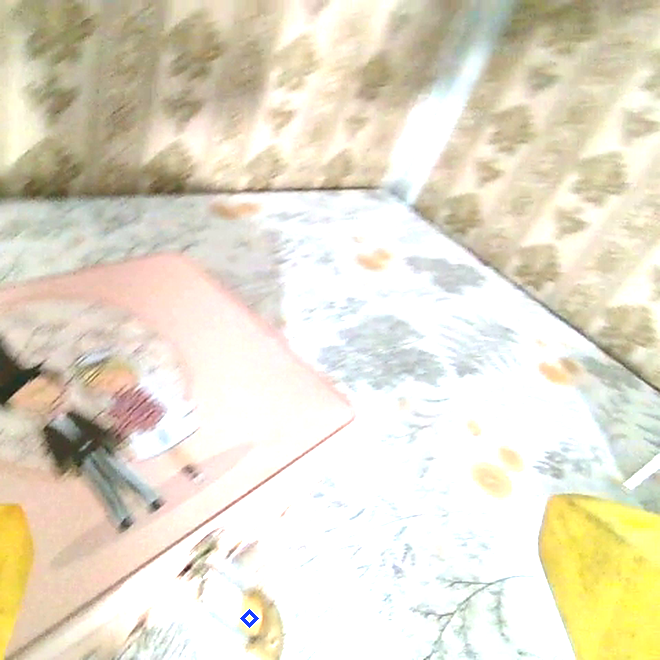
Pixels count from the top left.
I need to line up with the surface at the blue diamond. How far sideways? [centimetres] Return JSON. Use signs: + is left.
{"left_cm": 1.4}
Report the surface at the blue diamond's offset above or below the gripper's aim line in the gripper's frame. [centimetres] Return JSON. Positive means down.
{"down_cm": 16.9}
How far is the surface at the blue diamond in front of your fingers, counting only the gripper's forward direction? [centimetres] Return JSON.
{"estimate_cm": 10.4}
